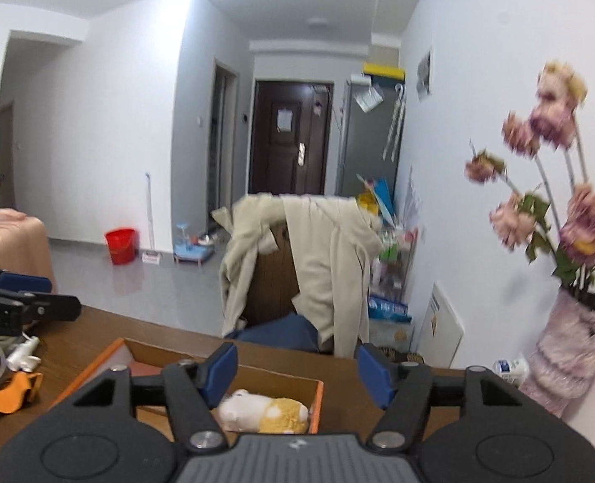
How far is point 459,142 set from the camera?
46.57 inches

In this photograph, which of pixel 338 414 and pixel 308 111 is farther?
pixel 308 111

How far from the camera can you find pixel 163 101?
2380 millimetres

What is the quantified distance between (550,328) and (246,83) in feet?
15.156

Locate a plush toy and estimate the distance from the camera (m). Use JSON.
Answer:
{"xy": [263, 413], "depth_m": 0.350}

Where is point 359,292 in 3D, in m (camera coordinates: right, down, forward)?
(0.204, 0.166, 0.991)

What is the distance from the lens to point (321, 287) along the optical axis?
3.292 feet

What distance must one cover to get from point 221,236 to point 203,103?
152.9 cm

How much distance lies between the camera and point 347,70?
13.147ft

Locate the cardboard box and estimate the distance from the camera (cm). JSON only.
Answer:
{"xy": [319, 400], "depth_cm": 35.4}

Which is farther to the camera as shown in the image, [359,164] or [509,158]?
[359,164]

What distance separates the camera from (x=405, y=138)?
2.482 meters

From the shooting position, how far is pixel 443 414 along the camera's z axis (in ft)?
1.330

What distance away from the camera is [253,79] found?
4275mm

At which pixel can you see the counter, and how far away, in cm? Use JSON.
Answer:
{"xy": [102, 329], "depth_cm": 54.8}

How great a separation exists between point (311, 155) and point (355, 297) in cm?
382.1

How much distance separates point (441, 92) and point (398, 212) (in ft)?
3.876

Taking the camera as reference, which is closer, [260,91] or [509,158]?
[509,158]

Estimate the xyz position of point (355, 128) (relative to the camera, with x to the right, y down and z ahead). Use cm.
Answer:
(52.3, -105.1, 269.6)

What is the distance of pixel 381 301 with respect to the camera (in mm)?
1767
